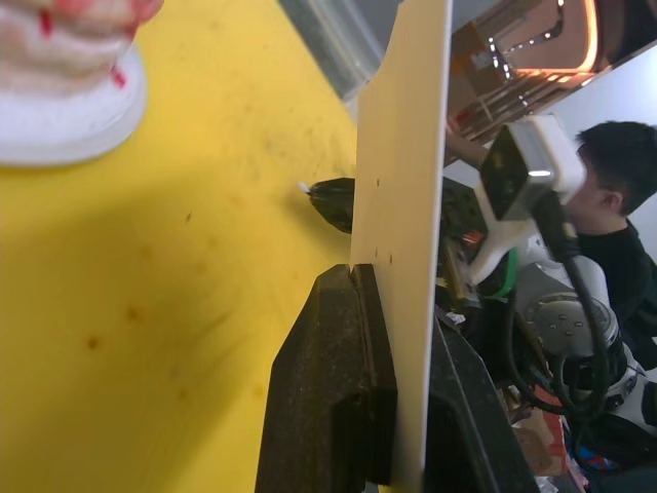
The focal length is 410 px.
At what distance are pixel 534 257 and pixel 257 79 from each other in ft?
0.747

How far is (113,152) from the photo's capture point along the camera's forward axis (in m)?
0.154

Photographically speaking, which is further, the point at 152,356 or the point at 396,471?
the point at 152,356

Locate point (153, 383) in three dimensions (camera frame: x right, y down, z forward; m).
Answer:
(-0.055, 0.041, 0.123)

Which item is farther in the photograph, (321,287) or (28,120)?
(28,120)

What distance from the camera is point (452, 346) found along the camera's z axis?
2.70 inches

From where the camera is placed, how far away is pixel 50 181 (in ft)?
0.423

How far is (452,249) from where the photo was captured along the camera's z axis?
0.754 ft

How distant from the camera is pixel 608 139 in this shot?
872 mm

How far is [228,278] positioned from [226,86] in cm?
13.5

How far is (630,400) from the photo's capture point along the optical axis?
0.279m

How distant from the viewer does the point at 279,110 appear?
29.2 centimetres

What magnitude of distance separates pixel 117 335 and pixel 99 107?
0.265 ft

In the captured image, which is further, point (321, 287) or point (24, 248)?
point (24, 248)

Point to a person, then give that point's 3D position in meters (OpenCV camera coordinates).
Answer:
(606, 175), at (0.594, -0.161, 0.870)

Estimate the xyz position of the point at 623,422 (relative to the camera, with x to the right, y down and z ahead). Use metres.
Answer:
(0.201, 0.119, 0.277)

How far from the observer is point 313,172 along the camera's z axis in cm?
28.7

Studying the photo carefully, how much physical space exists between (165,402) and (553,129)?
20.3 centimetres
